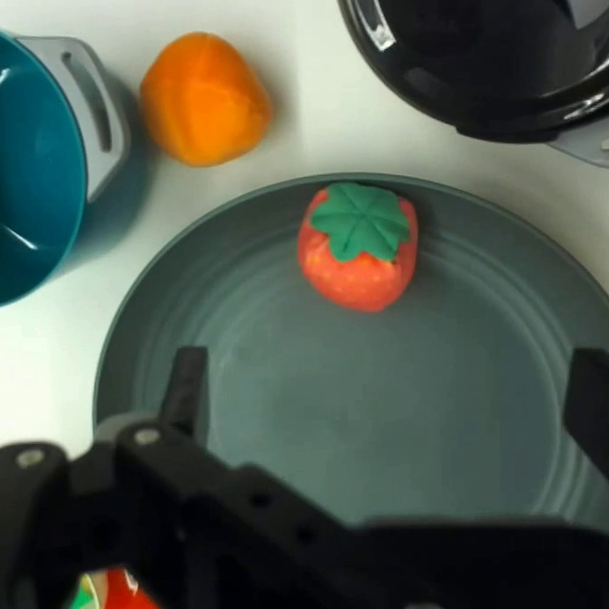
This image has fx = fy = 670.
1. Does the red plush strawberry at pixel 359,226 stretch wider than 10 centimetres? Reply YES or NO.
NO
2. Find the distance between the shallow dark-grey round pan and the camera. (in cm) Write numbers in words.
Thirty-two centimetres
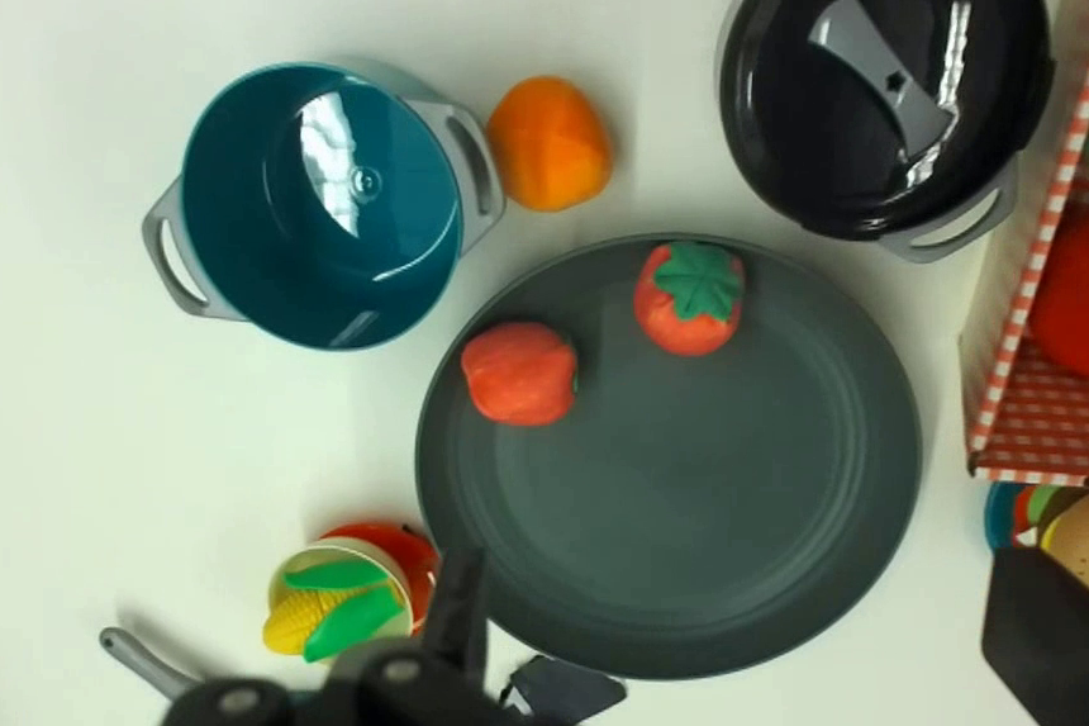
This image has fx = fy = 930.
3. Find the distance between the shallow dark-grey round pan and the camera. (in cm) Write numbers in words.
Fifty-one centimetres
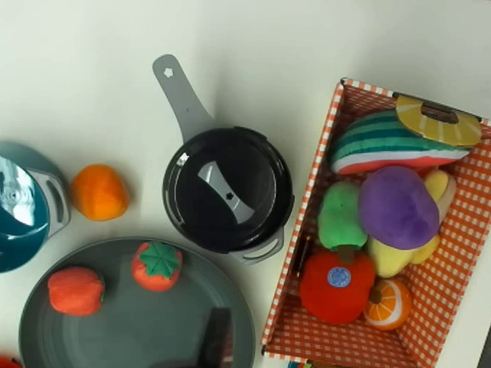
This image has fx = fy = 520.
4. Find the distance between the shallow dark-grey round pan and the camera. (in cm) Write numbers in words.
Sixty centimetres
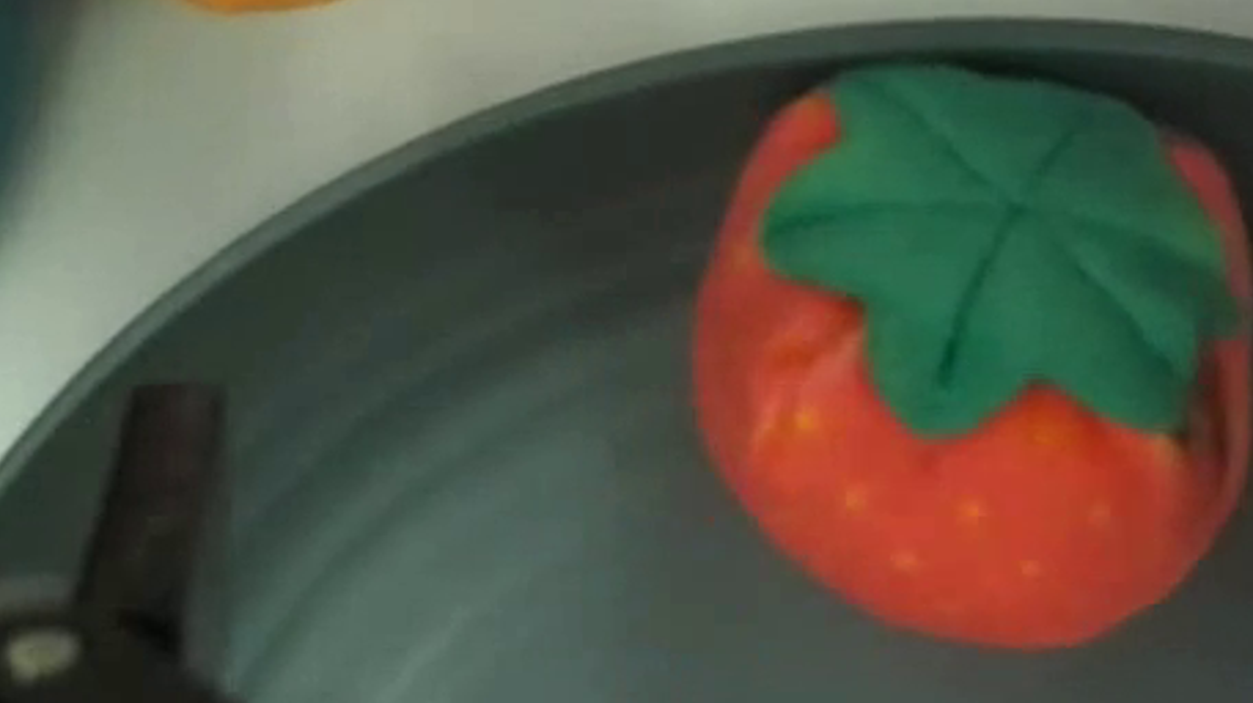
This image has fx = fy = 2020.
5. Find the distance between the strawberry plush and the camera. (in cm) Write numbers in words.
Seventeen centimetres
